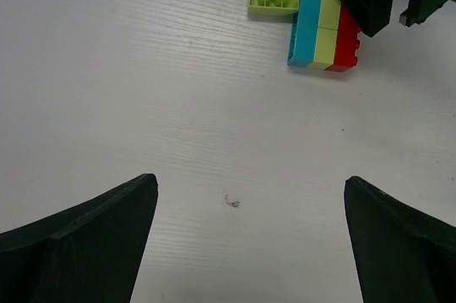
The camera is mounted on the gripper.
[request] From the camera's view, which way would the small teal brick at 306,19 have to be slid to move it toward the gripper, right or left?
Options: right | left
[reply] left
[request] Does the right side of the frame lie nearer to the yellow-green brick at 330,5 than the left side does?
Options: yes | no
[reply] yes
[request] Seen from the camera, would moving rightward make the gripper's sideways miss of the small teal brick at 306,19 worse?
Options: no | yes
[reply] no
